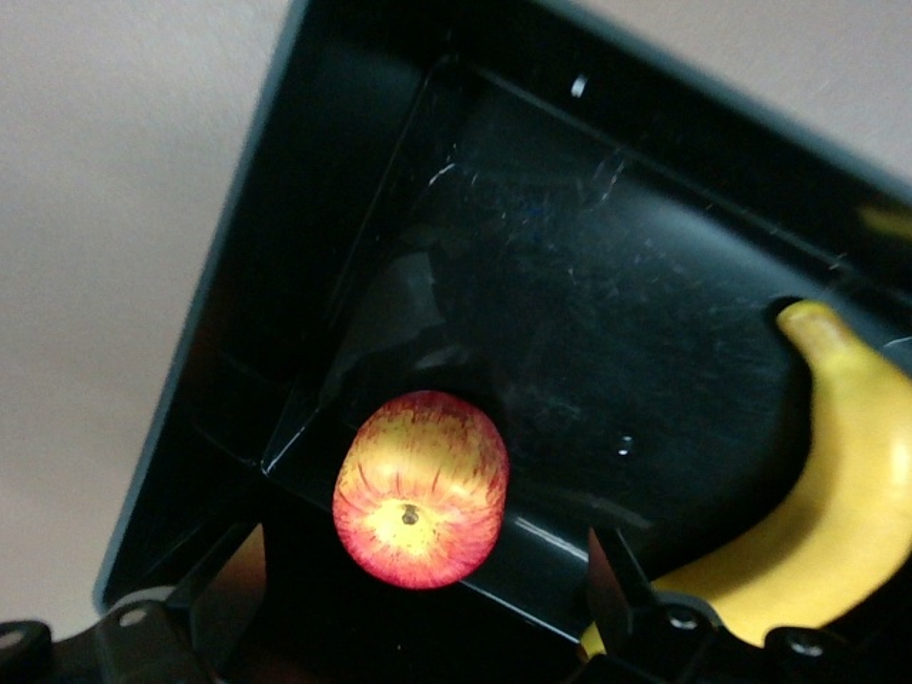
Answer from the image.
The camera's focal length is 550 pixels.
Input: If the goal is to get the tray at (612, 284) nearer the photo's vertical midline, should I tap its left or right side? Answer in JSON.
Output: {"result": "right"}
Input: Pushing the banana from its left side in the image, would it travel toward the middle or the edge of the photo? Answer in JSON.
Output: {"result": "the edge"}
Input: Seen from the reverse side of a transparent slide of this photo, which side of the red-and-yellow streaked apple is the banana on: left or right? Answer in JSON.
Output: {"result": "left"}
